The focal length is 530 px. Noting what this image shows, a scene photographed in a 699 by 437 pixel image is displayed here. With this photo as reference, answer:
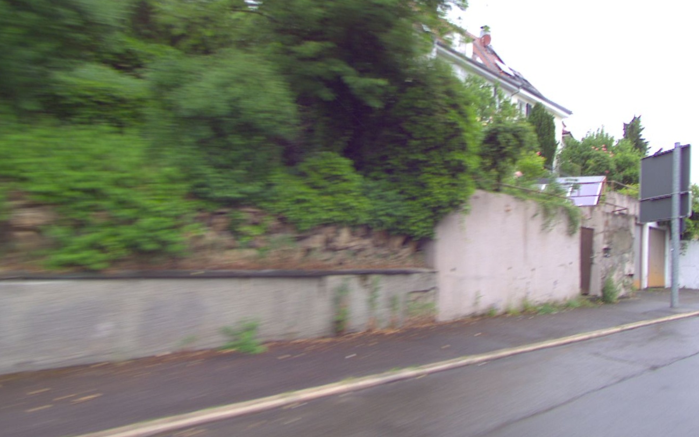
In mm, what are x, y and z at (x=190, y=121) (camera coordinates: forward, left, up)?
(8640, 2570, 1497)

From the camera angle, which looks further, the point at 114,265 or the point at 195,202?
the point at 195,202

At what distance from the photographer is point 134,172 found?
6833 millimetres

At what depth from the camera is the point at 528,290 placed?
12418 millimetres

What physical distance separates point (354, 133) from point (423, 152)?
7.92 ft

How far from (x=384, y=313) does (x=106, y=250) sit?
15.5 feet

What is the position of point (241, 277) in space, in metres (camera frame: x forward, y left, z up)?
(7.32, 1.50, -0.78)

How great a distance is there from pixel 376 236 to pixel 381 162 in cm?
139

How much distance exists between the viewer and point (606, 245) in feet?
50.3

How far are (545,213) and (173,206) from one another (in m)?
9.22

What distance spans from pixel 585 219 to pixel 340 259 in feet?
36.1

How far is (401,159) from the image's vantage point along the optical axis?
1004cm

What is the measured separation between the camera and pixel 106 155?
6.55 meters

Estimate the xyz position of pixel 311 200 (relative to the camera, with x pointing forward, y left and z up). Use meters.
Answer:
(8.57, 0.62, 0.28)

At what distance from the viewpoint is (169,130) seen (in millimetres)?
8890

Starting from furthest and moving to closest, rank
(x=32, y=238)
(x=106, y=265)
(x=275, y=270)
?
(x=275, y=270) → (x=106, y=265) → (x=32, y=238)

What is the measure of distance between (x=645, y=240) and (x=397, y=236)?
557 inches

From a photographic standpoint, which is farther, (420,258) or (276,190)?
(420,258)

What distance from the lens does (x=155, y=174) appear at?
6.94 m

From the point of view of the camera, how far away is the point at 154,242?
22.1 ft

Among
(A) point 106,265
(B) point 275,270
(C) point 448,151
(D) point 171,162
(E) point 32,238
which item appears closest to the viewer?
(E) point 32,238

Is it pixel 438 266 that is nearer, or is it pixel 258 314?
pixel 258 314

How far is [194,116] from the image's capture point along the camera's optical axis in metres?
7.39
